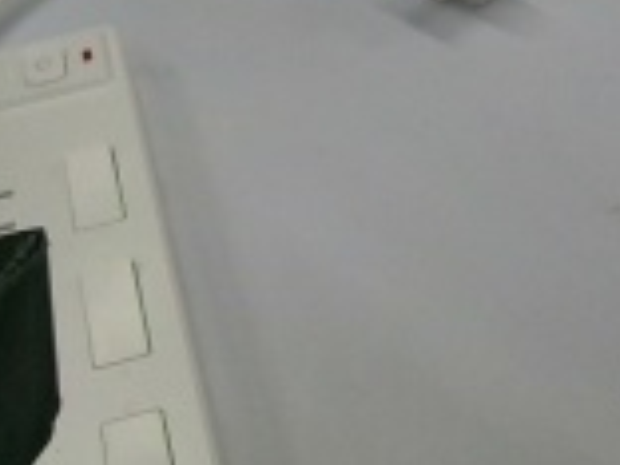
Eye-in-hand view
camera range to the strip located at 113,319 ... 0.20 m
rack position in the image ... Can't see any rack
